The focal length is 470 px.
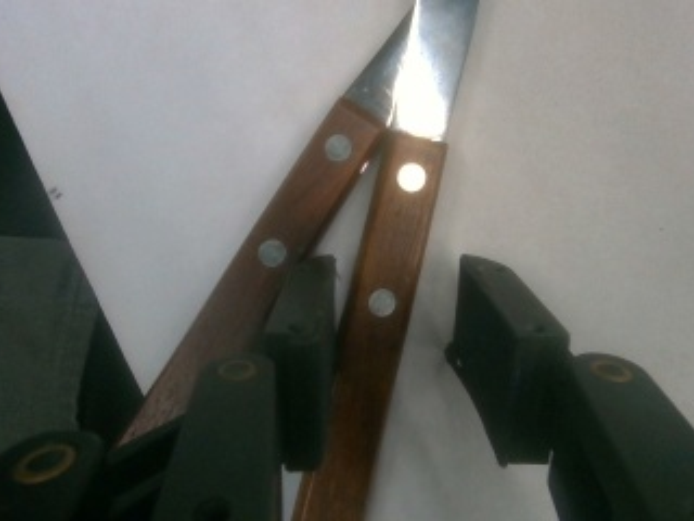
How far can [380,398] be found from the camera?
102mm

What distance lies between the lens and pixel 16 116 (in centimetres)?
11.4

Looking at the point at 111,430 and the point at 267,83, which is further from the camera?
the point at 111,430

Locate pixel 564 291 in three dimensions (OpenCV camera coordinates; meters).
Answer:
(0.052, 0.008, 0.112)

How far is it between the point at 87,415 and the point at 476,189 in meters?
0.158

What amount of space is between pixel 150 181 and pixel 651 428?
0.109 meters

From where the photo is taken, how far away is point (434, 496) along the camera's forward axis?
114mm

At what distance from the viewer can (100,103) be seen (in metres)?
0.113

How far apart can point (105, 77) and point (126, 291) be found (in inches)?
2.04

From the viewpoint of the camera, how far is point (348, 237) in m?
0.111

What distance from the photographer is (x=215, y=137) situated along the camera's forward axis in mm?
113

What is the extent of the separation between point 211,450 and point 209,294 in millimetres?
66

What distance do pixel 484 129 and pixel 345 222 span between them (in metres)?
0.040

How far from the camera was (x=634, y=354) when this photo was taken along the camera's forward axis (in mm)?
112

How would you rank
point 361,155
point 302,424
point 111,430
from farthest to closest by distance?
1. point 111,430
2. point 361,155
3. point 302,424

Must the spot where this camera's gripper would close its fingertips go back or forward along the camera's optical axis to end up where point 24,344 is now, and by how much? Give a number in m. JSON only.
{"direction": "forward", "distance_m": 0.065}

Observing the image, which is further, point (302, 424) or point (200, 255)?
point (200, 255)

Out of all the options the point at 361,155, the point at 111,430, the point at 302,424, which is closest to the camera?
the point at 302,424

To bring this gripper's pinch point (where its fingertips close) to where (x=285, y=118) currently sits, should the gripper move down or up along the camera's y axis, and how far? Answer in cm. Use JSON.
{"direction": "up", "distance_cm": 4.0}

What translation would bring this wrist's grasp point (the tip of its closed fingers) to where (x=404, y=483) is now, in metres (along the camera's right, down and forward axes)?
(0.003, 0.047, 0.002)

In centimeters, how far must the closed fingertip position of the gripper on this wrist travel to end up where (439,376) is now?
2.4

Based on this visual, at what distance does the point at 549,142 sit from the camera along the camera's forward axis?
111 mm

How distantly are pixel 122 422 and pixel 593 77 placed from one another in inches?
7.28

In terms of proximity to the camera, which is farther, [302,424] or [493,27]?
[493,27]

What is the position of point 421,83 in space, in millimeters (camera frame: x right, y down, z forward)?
(17, -39, 105)

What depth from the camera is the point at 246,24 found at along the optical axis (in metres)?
0.112

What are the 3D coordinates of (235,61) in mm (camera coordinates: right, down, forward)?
(-26, -47, 112)
